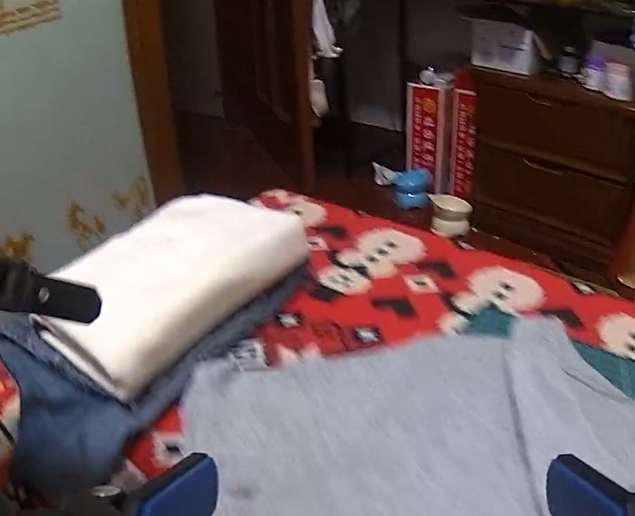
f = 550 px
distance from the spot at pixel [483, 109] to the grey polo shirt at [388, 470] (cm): 135.8
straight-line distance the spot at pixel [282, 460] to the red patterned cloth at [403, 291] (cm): 21.8
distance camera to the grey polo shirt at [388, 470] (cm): 32.0
